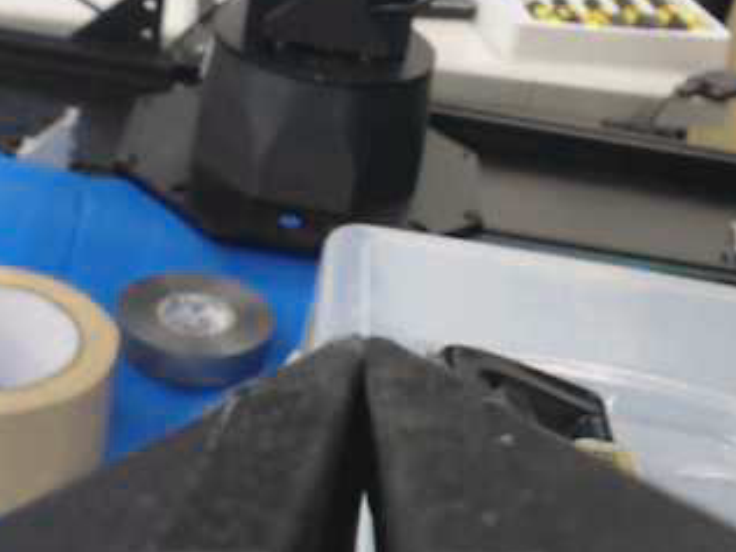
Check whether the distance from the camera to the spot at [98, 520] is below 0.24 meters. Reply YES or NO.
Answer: YES.
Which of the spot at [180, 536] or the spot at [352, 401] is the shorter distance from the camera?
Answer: Looks like the spot at [180, 536].
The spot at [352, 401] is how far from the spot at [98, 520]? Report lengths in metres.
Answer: 0.043 meters
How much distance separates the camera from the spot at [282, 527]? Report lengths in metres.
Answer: 0.098 meters.
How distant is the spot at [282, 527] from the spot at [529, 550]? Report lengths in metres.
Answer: Best guess: 0.016 meters.
